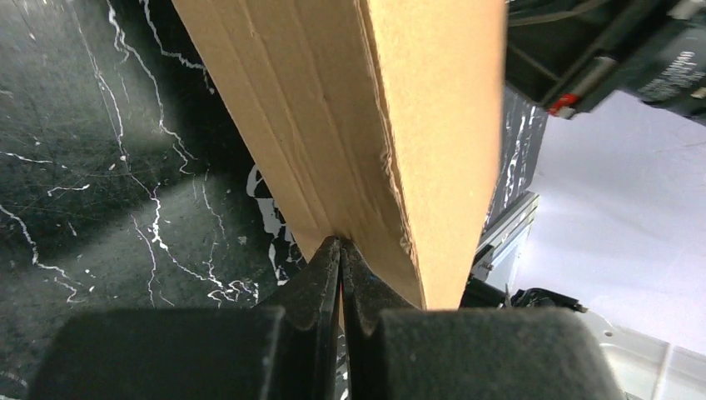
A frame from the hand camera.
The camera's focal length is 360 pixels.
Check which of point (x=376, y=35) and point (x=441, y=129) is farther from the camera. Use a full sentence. For point (x=376, y=35) versus point (x=441, y=129), the deeper object is point (x=441, y=129).
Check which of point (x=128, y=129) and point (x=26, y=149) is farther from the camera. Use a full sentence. For point (x=128, y=129) versus point (x=26, y=149), the deeper object is point (x=128, y=129).
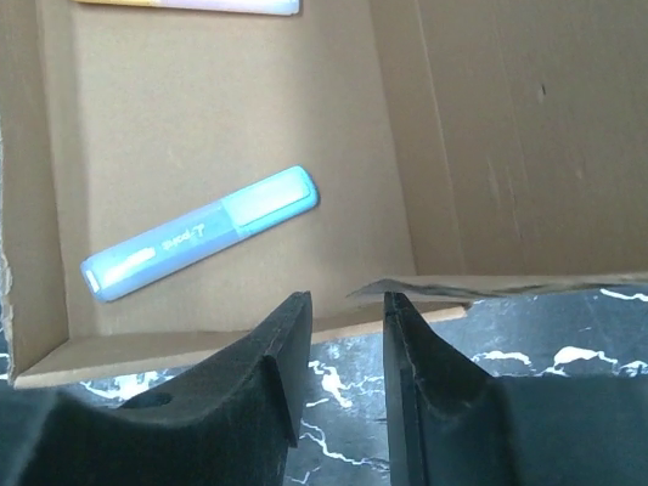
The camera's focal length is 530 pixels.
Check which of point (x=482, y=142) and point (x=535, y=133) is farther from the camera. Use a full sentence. For point (x=482, y=142) versus point (x=535, y=133), the deeper object is point (x=482, y=142).
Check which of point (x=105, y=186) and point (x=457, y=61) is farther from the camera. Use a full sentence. For point (x=105, y=186) versus point (x=457, y=61), the deeper object is point (x=105, y=186).
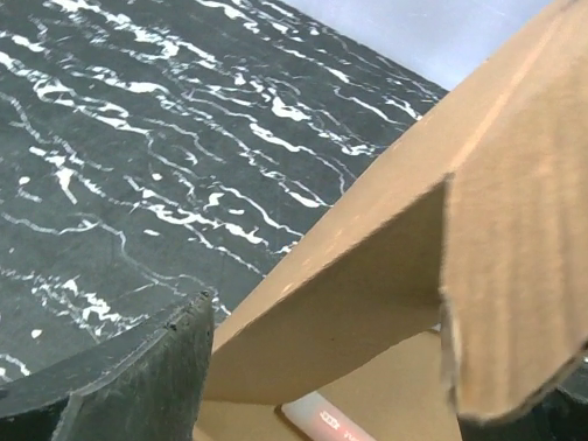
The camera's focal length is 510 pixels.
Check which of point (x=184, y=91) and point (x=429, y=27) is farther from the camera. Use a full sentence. For point (x=184, y=91) versus point (x=429, y=27), the deeper object is point (x=429, y=27).
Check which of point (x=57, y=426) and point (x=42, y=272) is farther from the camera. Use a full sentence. For point (x=57, y=426) versus point (x=42, y=272), the deeper object is point (x=42, y=272).
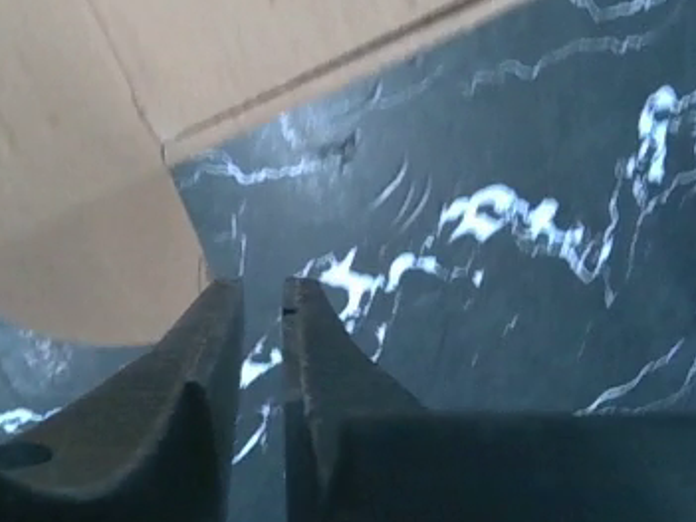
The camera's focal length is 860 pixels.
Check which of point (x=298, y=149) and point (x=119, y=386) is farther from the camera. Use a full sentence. For point (x=298, y=149) versus point (x=119, y=386), the deeper object is point (x=298, y=149).
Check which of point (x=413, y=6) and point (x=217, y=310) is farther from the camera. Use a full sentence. For point (x=413, y=6) versus point (x=217, y=310), the deeper object is point (x=413, y=6).
